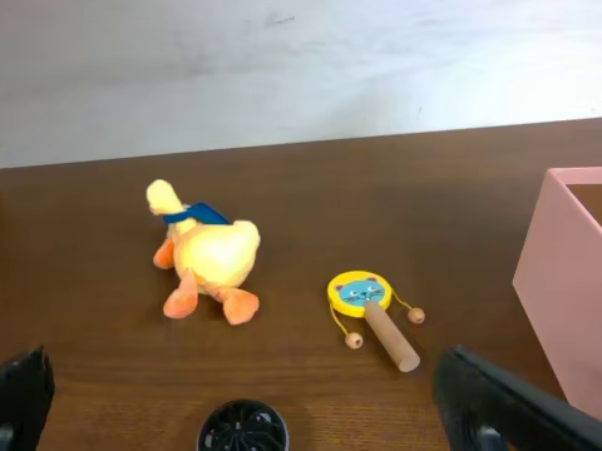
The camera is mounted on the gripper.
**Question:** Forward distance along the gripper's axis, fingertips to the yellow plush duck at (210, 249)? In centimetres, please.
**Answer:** 22.2 centimetres

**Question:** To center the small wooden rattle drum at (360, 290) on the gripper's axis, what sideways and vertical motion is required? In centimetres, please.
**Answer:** 9.2 centimetres right, 11.9 centimetres down

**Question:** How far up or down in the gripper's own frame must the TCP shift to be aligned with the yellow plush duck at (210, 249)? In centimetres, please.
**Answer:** 9.3 centimetres down

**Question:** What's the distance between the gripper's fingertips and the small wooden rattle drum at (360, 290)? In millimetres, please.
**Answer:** 252 millimetres

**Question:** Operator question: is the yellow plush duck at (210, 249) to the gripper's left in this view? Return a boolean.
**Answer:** true

